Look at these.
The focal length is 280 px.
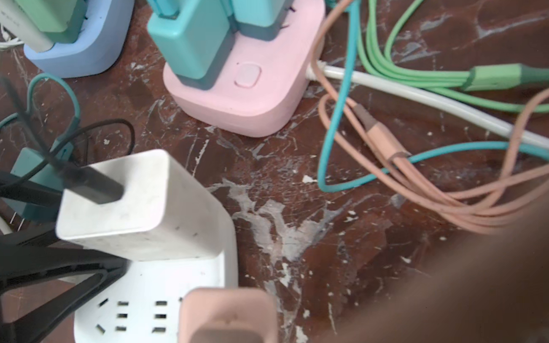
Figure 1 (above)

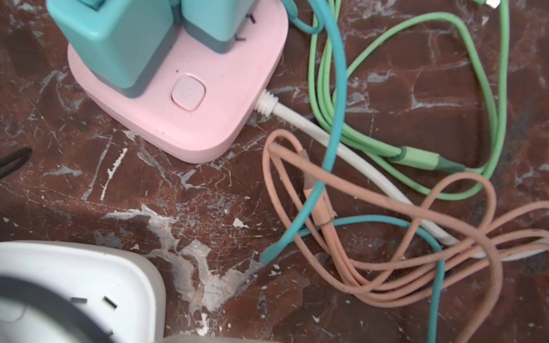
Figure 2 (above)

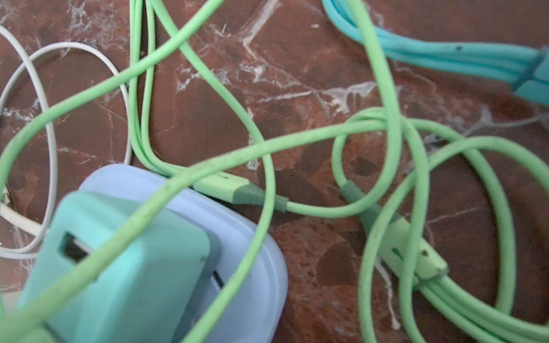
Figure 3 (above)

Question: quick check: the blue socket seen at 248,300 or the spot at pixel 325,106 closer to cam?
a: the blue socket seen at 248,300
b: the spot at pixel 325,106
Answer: a

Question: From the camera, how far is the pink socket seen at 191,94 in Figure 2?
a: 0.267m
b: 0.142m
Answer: b

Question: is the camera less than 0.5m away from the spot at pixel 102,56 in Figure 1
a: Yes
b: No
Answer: a

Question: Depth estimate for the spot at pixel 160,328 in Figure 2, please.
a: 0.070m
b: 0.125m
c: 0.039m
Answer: b

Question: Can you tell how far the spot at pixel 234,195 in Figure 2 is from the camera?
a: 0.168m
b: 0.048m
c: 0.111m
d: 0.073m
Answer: a

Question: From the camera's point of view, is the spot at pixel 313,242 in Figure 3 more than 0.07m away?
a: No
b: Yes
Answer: b

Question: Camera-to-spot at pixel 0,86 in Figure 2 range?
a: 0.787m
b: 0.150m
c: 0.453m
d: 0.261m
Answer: b

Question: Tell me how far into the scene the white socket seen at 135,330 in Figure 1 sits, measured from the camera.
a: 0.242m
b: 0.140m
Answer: b

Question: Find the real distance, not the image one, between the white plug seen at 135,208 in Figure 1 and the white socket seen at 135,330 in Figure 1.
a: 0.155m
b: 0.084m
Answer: b

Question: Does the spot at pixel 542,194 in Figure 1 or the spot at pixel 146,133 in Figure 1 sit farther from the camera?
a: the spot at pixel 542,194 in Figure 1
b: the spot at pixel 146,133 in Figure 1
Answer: b

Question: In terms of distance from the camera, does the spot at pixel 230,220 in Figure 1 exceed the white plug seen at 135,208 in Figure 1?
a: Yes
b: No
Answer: a

